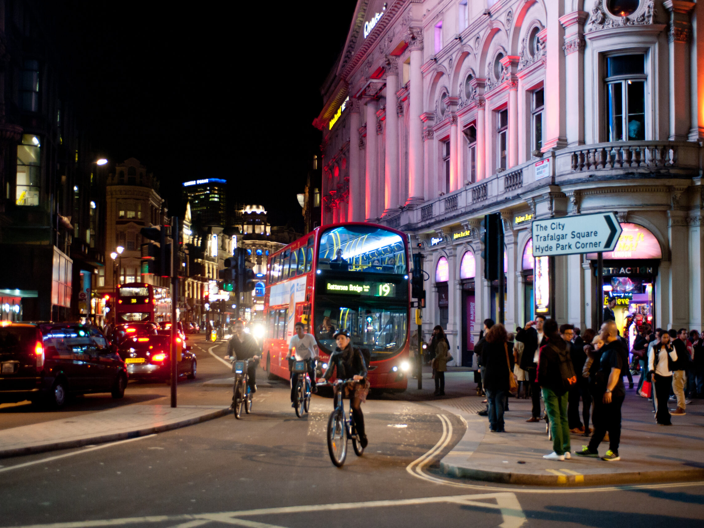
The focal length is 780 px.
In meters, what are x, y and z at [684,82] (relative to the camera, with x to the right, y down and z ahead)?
(10.23, -5.60, 23.91)

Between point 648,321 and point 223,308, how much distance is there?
32.2m

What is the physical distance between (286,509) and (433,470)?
2948 mm

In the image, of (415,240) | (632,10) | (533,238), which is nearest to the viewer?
(533,238)

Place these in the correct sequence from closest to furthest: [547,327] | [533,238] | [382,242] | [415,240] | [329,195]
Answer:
[547,327]
[533,238]
[382,242]
[415,240]
[329,195]

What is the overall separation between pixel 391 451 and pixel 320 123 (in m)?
59.0

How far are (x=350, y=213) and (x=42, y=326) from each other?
126ft

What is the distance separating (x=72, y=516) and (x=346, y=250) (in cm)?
1314

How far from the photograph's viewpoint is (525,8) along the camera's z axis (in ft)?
92.8

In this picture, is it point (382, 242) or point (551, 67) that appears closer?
point (382, 242)

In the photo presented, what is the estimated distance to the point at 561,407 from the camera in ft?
34.0

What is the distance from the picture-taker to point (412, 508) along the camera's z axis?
747cm

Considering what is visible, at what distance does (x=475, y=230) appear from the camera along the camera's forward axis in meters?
31.3

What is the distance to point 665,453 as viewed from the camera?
34.5 ft

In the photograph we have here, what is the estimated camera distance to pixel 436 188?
36.6 m

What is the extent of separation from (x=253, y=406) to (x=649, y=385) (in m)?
8.61

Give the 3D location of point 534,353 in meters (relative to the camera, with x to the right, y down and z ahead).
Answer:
(3.65, 1.79, 15.57)

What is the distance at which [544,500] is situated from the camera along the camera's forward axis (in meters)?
7.93

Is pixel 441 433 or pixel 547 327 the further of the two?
pixel 441 433

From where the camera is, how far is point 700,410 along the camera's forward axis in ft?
54.9

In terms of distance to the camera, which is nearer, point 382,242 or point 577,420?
point 577,420

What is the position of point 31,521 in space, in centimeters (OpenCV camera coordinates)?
(-281, 226, 685)

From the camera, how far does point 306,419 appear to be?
15.3 m
